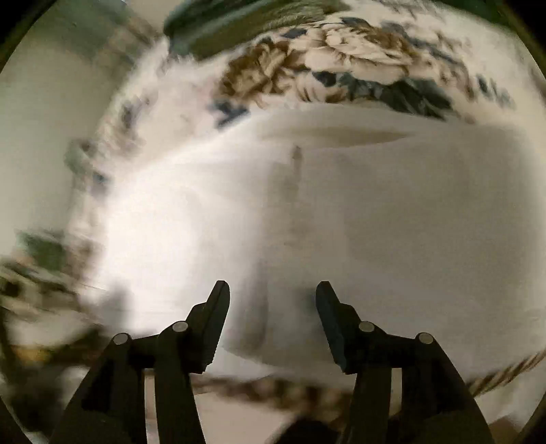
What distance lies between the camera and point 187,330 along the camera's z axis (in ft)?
0.243
